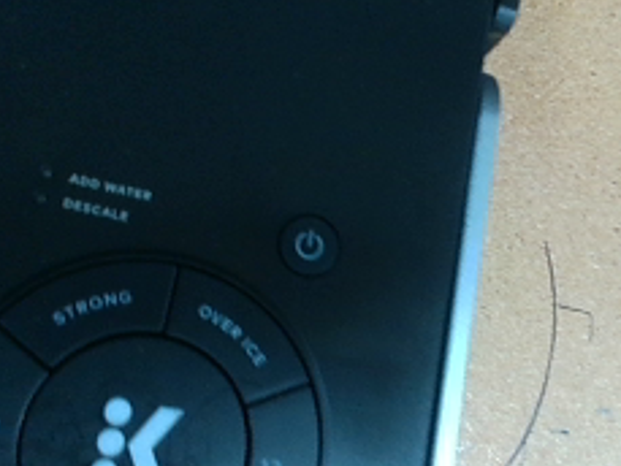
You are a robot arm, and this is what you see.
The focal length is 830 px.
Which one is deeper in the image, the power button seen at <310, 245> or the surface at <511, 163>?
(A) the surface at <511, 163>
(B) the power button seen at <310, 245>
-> (A)
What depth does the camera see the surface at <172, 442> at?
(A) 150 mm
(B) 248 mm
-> (A)
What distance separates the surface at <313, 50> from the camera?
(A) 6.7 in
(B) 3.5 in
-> (A)
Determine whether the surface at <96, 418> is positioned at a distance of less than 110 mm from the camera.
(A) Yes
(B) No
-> (B)
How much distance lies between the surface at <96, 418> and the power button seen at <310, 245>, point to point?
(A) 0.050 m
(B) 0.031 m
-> (A)
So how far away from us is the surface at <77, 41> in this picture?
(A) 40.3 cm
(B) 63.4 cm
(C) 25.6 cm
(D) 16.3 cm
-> (D)
